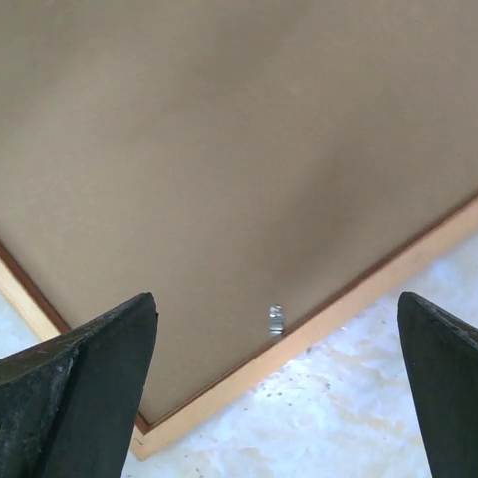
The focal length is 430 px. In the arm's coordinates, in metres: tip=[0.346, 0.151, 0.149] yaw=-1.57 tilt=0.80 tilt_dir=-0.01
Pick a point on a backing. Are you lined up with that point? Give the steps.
Backing: pixel (264, 149)
Going straight down, the gripper lands at: (278, 260)
Error right in the picture ≈ -0.009 m
Error up in the picture ≈ 0.070 m
Picture right, in the arm's axes = (cos(yaw), sin(yaw)) = (cos(-1.57), sin(-1.57)) = (0.001, -1.000)
Picture up, in the arm's axes = (-sin(yaw), cos(yaw)) = (1.000, 0.001)
Move = error right * picture right + error up * picture up = -0.009 * (0.001, -1.000) + 0.070 * (1.000, 0.001) = (0.070, 0.009) m
New position = tip + move = (0.346, 0.151) + (0.070, 0.009) = (0.416, 0.160) m
Length of the move = sqrt(0.070^2 + 0.009^2) = 0.071 m
Lined up (within 0.02 m)? 0.071 >= 0.02, so no
